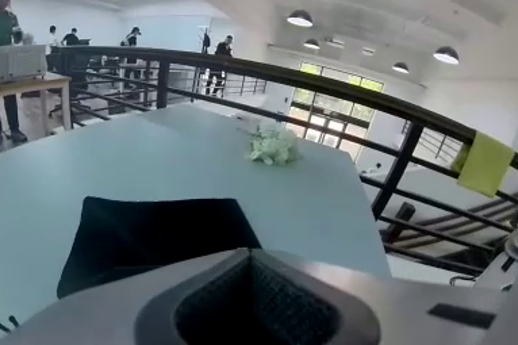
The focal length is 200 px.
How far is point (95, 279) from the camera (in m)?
0.16
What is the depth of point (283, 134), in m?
0.55
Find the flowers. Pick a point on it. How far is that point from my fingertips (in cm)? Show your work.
Where the fingertips would meet: pixel (259, 247), depth ≈ 11.0 cm
Flowers: pixel (272, 148), depth ≈ 51.8 cm
Ahead = object depth - fingertip depth = 51.8 - 11.0 = 40.8 cm
Right of the fingertips ≈ 6.0 cm
Down from the fingertips ≈ -6.7 cm
Distance = sqrt(ahead^2 + right^2 + down^2) = sqrt(40.8^2 + 6.0^2 + (-6.7)^2) = 41.8 cm
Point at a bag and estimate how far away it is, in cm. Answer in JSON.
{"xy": [152, 234], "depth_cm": 24.3}
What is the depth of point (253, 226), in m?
0.31
